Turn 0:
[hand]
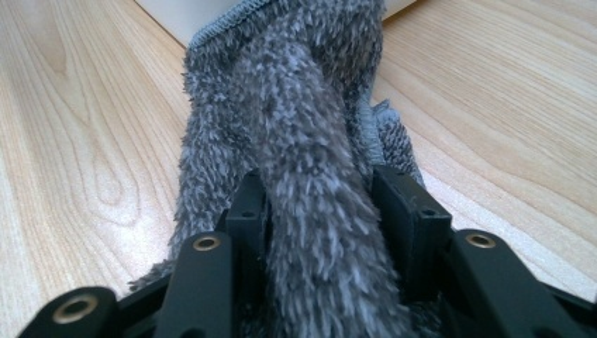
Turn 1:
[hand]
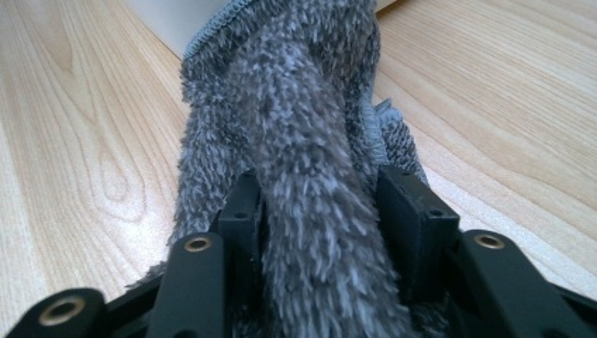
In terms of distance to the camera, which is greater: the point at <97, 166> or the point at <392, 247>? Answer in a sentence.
The point at <97, 166> is the more distant one.
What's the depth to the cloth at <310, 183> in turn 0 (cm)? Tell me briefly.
Maybe 7.0 centimetres.
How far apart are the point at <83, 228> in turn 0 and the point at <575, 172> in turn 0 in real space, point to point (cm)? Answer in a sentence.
That's roughly 19.2 centimetres.
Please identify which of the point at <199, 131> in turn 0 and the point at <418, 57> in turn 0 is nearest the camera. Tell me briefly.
the point at <199, 131> in turn 0
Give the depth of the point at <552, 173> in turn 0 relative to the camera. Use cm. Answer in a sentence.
The depth is 11.7 centimetres.
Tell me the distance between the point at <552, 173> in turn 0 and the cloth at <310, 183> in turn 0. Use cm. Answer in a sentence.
My estimate is 10.6 centimetres.
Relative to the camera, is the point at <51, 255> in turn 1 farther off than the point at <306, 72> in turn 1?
Yes.
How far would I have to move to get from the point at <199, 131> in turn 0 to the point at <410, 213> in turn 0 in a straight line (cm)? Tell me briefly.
Roughly 7.0 centimetres.
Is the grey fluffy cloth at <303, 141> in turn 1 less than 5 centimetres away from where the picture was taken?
No.
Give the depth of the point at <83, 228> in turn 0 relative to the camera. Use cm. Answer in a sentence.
I'd estimate 11.9 centimetres.
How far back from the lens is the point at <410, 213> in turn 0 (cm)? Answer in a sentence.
The camera is 6.9 centimetres from the point at <410, 213> in turn 0.
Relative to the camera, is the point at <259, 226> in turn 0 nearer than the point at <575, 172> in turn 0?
Yes.
